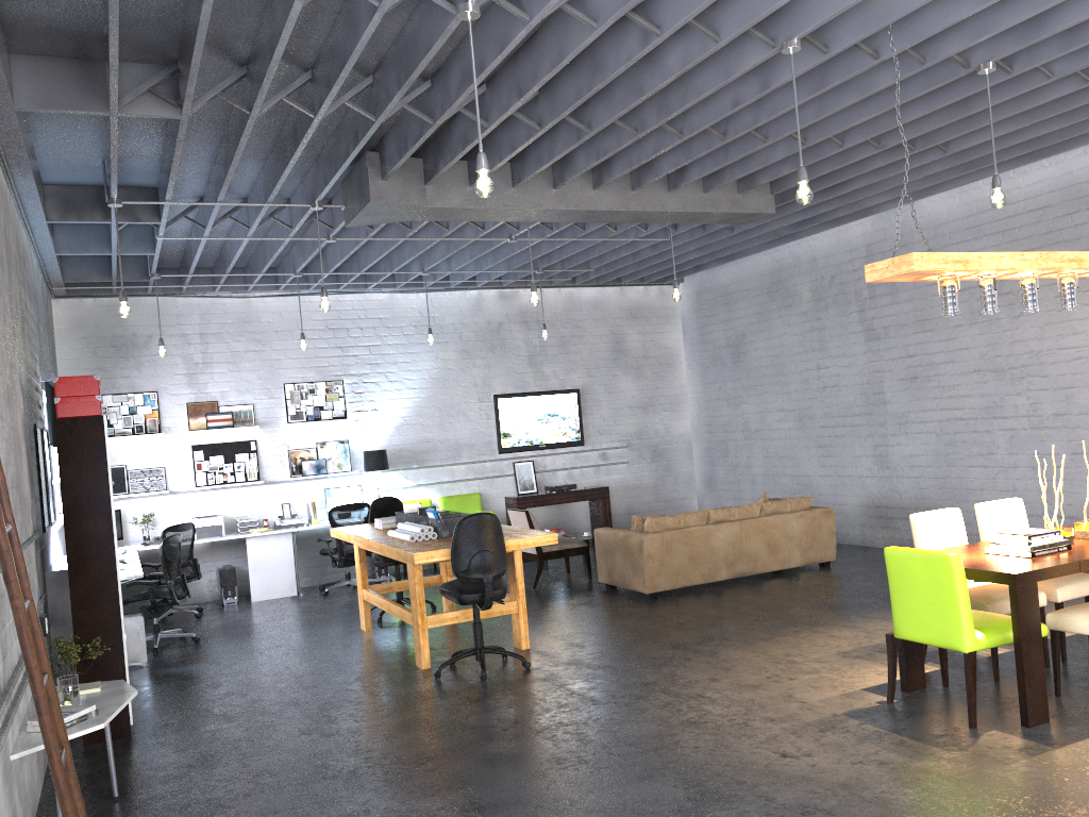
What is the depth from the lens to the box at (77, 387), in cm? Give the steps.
Edge pixels: (54, 387), (99, 384)
Real size across the view ~ 28.9 cm
Size in pixels = sqrt((99 - 54)**2 + (387 - 384)**2) = 45 px
Focal length ~ 940 px
Depth = focal length * real size / size in pixels = 940 * 28.9 / 45 = 603.7 cm
